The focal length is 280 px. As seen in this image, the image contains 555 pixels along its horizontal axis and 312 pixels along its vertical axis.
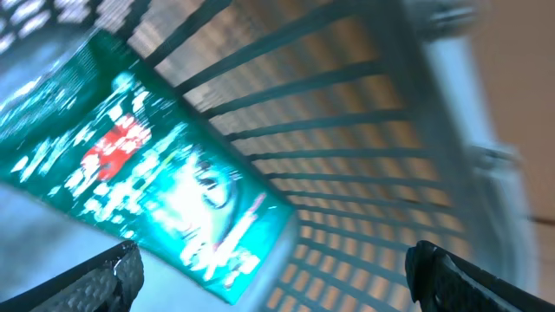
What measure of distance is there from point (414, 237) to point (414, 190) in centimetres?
8.4

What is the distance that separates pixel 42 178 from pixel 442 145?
0.296 meters

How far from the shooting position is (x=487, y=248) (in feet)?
0.769

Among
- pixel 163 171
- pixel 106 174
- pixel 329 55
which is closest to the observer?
pixel 329 55

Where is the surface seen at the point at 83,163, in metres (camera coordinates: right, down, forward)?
(-0.167, 0.006, 0.239)

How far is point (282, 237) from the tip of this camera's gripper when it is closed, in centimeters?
29.0

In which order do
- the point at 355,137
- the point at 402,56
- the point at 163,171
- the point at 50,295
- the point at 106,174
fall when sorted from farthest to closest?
1. the point at 163,171
2. the point at 106,174
3. the point at 355,137
4. the point at 402,56
5. the point at 50,295

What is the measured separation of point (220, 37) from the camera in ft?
0.637

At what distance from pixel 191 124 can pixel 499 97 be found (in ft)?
1.140

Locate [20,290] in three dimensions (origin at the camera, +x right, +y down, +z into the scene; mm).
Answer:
(-205, 107, 222)

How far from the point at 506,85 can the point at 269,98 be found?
27.3cm

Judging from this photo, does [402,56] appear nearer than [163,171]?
Yes

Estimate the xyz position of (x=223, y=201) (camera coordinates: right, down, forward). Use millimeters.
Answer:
(-62, 50, 315)

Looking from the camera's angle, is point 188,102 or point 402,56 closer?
point 402,56

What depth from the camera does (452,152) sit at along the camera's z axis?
0.173m

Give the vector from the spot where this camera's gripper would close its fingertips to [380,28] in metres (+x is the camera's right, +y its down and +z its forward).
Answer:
(0.050, -0.095, 0.038)

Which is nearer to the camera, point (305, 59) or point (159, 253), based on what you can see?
point (305, 59)

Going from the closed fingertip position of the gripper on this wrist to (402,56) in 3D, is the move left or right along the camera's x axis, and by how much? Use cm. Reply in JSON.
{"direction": "right", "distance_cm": 6.3}

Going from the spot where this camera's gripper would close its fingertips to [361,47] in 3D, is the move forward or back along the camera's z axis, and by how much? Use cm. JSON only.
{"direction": "forward", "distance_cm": 5.1}

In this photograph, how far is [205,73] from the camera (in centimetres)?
23.7

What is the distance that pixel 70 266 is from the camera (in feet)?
0.796

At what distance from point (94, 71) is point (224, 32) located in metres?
0.133

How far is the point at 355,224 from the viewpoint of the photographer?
0.324m

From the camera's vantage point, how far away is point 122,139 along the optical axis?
25.6 cm

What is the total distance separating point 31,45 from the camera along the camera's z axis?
0.217 metres

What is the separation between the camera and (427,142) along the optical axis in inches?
6.96
